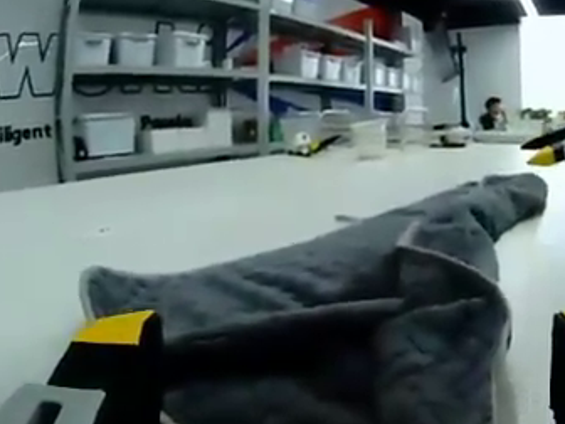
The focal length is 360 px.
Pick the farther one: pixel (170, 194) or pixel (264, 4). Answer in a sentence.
Seen from the camera, of pixel (170, 194) and pixel (264, 4) the further one is pixel (264, 4).
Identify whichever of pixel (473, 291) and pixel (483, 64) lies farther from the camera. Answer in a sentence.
From the camera's viewpoint, the farther of pixel (473, 291) and pixel (483, 64) is pixel (483, 64).
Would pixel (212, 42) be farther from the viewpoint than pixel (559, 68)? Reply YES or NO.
NO
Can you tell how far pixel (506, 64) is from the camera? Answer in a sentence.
Seen from the camera, pixel (506, 64) lies at a depth of 4.66 metres.
